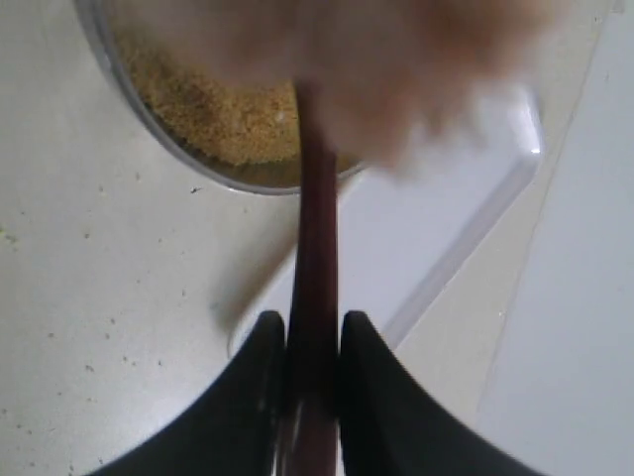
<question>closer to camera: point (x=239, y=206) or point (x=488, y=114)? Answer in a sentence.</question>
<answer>In the comparison between point (x=239, y=206) and point (x=488, y=114), the closer to the camera is point (x=239, y=206).</answer>
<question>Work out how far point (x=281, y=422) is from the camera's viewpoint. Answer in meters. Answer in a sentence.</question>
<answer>The estimated depth of point (x=281, y=422) from the camera is 0.100 m.</answer>
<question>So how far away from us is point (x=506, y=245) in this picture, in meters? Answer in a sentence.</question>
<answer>Point (x=506, y=245) has a depth from the camera of 0.478 m.</answer>
